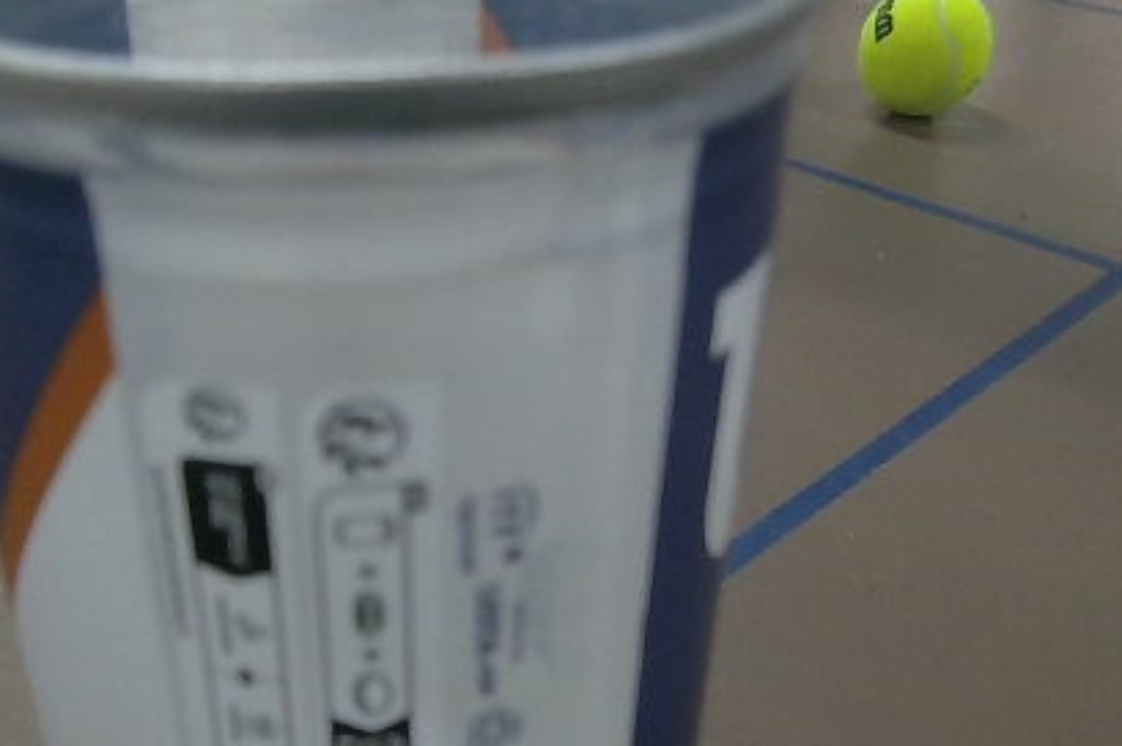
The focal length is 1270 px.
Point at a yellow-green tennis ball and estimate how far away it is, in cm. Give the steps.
Pixel: (931, 31)
Edges: (883, 3), (970, 91)
Apparent span = sqrt((970 - 883)^2 + (91 - 3)^2) = 124 px
Real span: about 6.5 cm
Distance from the camera = focal length * real span / apparent span = 1270 * 6.5 / 124 = 66.6 cm
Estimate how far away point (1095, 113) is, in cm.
70.0
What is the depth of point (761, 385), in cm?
46.2
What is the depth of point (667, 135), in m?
0.085
